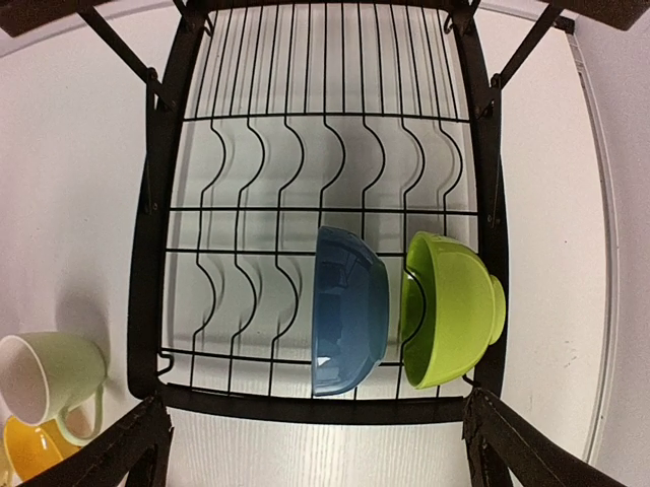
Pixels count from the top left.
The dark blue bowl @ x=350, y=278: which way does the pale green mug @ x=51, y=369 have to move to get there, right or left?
right
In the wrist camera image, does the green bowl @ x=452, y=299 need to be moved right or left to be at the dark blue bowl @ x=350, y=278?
left
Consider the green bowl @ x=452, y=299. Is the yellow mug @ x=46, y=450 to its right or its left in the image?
left
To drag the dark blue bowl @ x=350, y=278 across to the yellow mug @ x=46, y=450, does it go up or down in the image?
down
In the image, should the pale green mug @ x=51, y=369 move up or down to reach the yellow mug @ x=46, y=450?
down
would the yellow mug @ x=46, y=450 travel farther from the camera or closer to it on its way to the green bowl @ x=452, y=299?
closer
